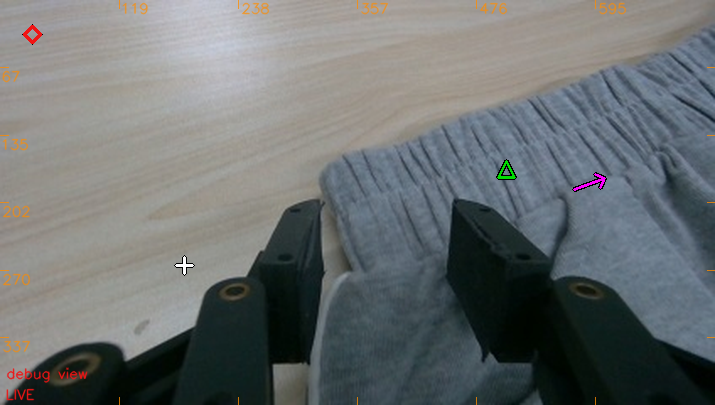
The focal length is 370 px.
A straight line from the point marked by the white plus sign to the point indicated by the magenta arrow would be 5.7 in long.
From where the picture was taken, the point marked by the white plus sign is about 4.9 in away.
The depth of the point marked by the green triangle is 4.7 in.
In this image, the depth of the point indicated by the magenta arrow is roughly 4.8 in.
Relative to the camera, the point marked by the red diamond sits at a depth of 6.3 in.
